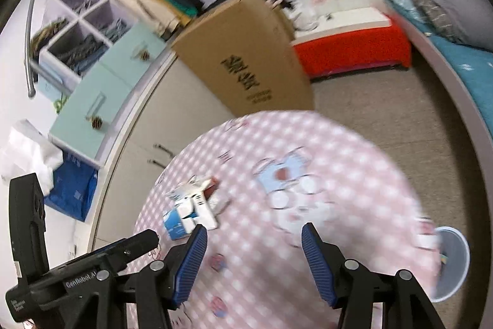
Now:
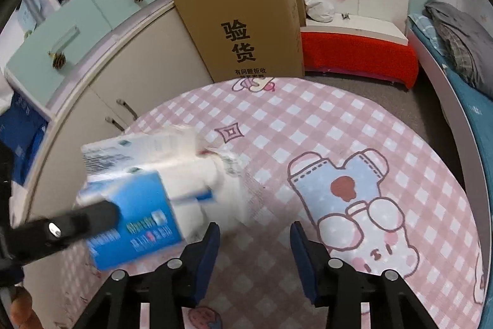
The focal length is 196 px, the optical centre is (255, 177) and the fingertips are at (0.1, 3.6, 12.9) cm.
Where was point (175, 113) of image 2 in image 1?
[196, 151]
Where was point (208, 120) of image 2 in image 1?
[213, 152]
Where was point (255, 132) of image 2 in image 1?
[237, 154]
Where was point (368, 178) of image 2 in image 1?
[297, 165]
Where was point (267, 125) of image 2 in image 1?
[243, 149]
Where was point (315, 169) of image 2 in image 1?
[267, 167]
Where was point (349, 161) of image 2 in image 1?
[286, 158]
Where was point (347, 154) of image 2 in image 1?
[285, 155]
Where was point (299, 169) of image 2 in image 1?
[258, 169]
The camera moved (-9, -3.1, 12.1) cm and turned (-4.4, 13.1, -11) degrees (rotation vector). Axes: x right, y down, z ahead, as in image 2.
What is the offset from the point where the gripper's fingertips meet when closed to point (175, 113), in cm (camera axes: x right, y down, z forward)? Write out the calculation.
In image 1: (196, 151)
Lens distortion: too large to triangulate
Estimated depth ≈ 22.4 cm
Right of the camera ≈ -10.1 cm
Down from the camera ≈ -8.0 cm
From the fingertips = (right, down, depth) − fingertips = (-10.1, -8.0, 22.4) − (0.1, 3.6, 12.9) = (-10.2, -11.6, 9.5) cm
Between the fingers? no
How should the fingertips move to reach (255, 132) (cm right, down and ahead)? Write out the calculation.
In image 1: (237, 154)
Lens distortion: small
Corrected for the turn = (237, 154) rotated by (4.4, -13.1, 11) degrees = (196, 129)
Disparity in x = 196 − 255 = -59 px
Pixels from centre = 196 − 255 = -59 px
Depth = (focal length × move right − pixels from centre × move ahead) ÷ disparity = (196 × (-9) − (-59) × 12.1) ÷ (-59) = (-1764 − (-713.9)) ÷ (-59) = -1050.1 ÷ (-59) = 17.8 cm
Right of the camera = (x − centre x) × depth ÷ focal length = (255 − 255) × 17.8 ÷ 196 = 0.0 cm
Down from the camera = (y − centre y) × depth ÷ focal length = (132 − 177) × 17.8 ÷ 196 = -4.1 cm
From the fingertips = (right, down, depth) − fingertips = (0.0, -4.1, 17.8) − (0.1, 3.6, 12.9) = (-0.1, -7.7, 4.9) cm
Between the fingers? no
